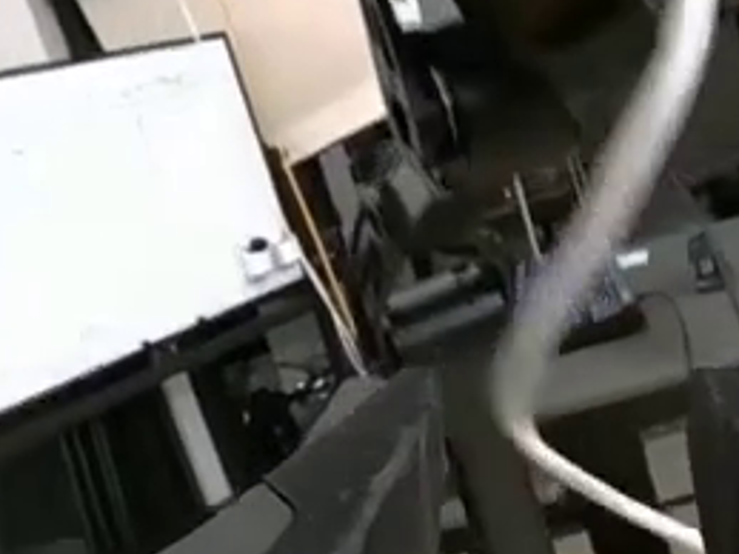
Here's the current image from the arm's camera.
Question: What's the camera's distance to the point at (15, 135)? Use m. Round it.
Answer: About 2.76 m.

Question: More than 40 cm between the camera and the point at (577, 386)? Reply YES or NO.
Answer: YES

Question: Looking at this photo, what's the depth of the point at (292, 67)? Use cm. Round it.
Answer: Depth: 336 cm.

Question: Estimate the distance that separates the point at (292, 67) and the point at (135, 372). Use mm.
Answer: The distance is about 1209 mm.

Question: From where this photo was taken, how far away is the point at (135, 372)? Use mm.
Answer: The depth is 2948 mm.

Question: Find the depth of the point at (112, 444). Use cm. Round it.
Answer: Estimated at 300 cm.

